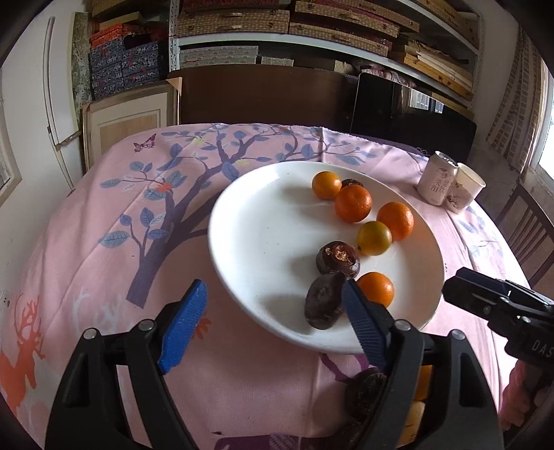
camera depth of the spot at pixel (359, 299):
8.8 cm.
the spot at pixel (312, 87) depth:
86.4 cm.
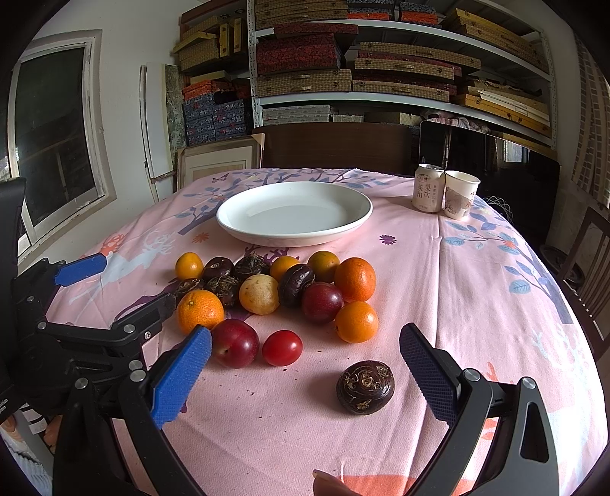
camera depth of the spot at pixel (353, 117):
109.9 cm.
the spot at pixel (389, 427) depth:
12.5 cm.
